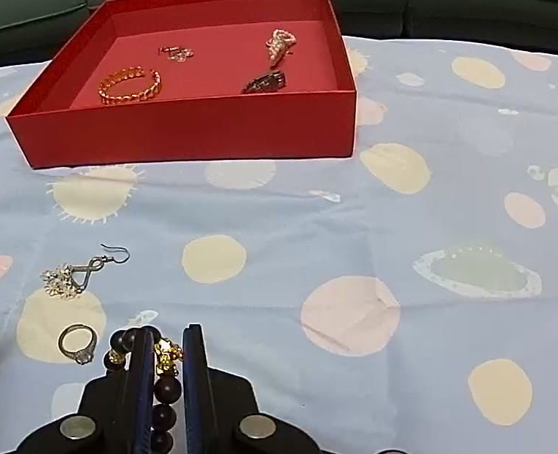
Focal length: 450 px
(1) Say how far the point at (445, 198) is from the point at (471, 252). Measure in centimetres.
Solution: 4.2 cm
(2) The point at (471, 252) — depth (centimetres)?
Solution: 23.3 cm
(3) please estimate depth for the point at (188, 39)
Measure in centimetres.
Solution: 43.7 cm
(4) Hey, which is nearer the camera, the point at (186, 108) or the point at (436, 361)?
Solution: The point at (436, 361)
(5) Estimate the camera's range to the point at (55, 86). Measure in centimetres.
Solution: 33.2 cm
